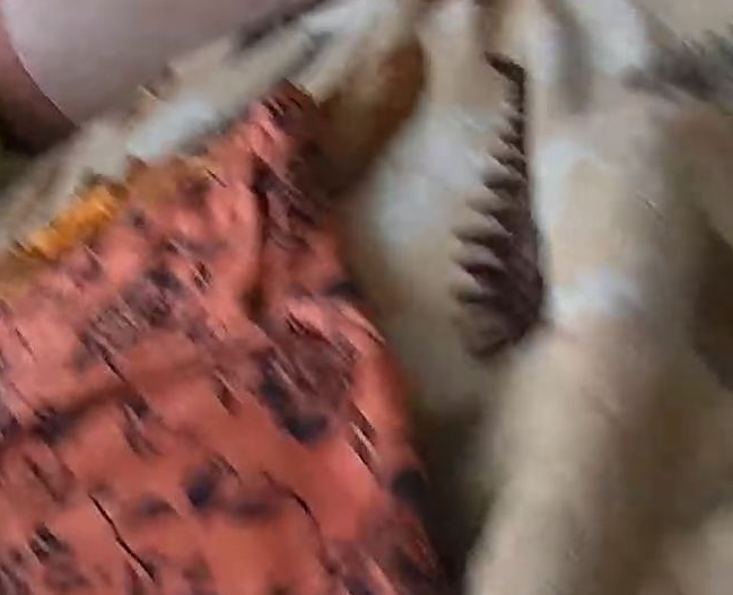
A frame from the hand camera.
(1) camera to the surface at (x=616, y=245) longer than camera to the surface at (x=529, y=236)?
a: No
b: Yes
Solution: a
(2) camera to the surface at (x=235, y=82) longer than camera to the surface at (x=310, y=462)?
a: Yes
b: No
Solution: a
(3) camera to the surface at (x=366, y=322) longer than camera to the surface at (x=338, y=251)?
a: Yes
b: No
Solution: b
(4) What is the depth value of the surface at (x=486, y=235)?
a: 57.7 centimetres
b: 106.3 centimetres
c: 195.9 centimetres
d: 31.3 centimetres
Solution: d
